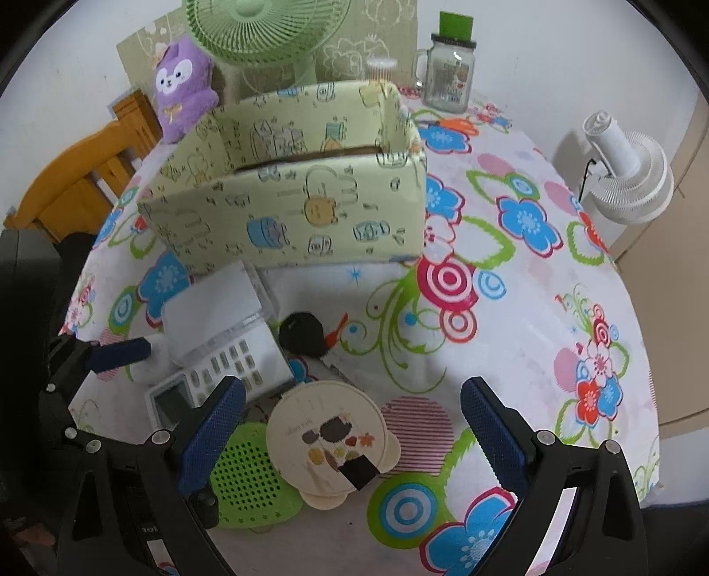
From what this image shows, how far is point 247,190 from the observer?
5.66 inches

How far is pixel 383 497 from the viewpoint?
0.14m

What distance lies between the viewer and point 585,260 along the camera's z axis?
0.694 ft

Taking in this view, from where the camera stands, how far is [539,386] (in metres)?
0.16

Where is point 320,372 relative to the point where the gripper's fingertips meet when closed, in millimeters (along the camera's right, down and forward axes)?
(-23, 11, 53)

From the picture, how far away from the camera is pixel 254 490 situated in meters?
0.14

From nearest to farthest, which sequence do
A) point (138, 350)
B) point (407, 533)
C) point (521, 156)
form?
point (407, 533) < point (138, 350) < point (521, 156)

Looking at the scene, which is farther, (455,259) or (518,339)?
(455,259)

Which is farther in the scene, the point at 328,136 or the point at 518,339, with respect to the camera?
the point at 328,136

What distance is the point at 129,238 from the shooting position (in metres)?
0.27

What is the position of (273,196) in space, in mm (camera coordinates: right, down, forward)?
(-47, -64, 149)

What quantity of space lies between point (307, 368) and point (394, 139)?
185 mm

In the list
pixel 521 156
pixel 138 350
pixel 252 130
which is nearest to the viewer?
pixel 138 350

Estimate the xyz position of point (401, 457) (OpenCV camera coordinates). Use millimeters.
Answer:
(31, 99, 153)

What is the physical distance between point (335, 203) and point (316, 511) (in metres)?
0.20

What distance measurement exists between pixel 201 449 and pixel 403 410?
13.0 cm

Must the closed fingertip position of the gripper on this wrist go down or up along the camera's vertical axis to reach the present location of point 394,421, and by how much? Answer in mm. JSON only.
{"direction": "down", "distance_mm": 40}

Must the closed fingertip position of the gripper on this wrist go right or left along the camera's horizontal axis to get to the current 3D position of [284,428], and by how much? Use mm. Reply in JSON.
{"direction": "left", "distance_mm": 43}

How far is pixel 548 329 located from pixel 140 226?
47.3 centimetres

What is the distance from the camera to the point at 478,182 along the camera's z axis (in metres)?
0.27

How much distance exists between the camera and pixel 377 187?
0.473ft

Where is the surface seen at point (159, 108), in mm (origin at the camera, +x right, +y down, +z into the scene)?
(-359, -363, 312)

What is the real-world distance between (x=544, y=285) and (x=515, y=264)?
0.03 meters

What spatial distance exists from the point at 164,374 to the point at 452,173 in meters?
0.35

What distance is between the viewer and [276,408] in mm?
157

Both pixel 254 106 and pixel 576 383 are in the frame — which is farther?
pixel 254 106

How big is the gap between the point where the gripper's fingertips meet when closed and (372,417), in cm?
4.5
